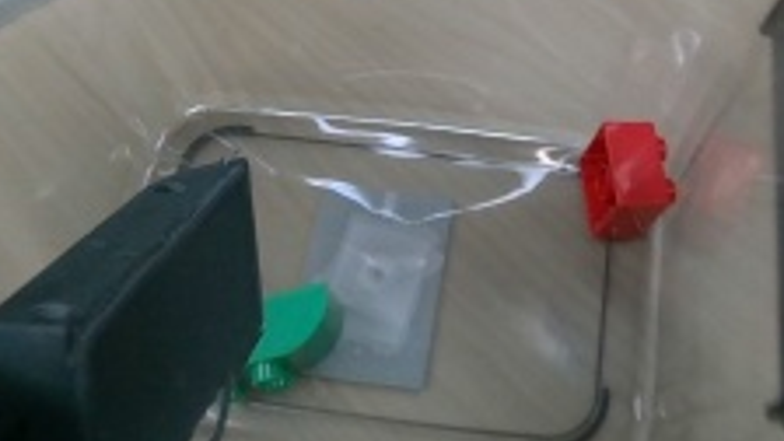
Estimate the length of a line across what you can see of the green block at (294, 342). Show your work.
True span ≈ 3.6 cm
Endpoints: (282, 389), (310, 284)
Span in pixels = √((310 - 282)² + (389 - 284)²) = 109 px
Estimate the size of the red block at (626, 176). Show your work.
True span ≈ 4.1 cm
Endpoints: (617, 125), (637, 235)
Span in pixels = √((637 - 617)² + (235 - 125)²) = 112 px
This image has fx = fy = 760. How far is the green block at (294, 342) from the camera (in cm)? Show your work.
Distance from the camera = focal length × true span / span in pixels = 760 × 3.6 / 109 = 25.1 cm
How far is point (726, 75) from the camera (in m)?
0.217
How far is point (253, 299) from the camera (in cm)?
9.1
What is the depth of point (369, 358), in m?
0.262
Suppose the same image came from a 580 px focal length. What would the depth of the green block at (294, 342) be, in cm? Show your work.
Distance from the camera = focal length × true span / span in pixels = 580 × 3.6 / 109 = 19.2 cm
